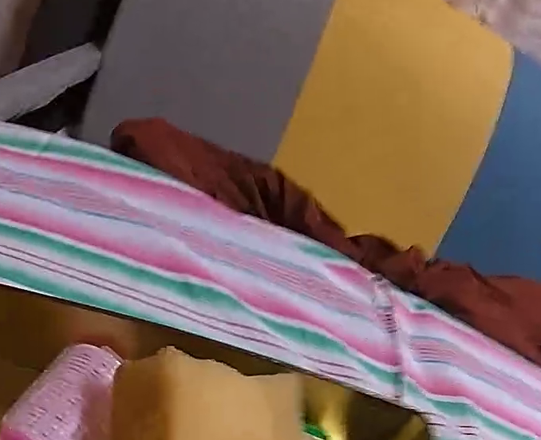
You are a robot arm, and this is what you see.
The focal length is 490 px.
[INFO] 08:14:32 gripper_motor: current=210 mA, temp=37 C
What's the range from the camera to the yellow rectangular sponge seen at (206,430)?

Approx. 16.1 cm.

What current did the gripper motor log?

210 mA

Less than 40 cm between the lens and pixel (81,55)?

No.

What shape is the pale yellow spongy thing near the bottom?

Roughly rectangular, like a block

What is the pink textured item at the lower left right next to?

It is next to a yellowish, sponge-like block.

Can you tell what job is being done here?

Possibly sorting or picking items from a container

